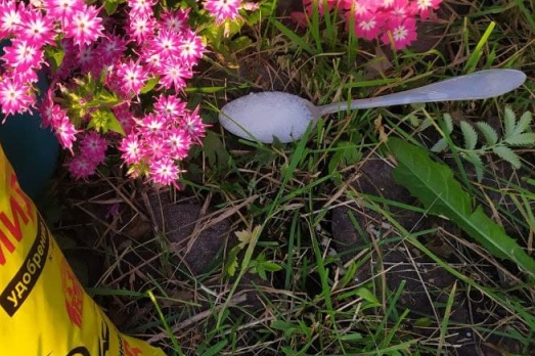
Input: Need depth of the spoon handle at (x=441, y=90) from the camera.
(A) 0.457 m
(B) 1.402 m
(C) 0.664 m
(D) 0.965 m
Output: C
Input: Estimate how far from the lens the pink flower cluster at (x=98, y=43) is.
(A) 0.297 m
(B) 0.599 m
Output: B
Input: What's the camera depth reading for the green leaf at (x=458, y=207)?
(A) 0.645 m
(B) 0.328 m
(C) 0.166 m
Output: A
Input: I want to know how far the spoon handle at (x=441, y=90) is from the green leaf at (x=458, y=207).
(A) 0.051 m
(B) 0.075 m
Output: B
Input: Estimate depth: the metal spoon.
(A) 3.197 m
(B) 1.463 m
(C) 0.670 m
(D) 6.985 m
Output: C
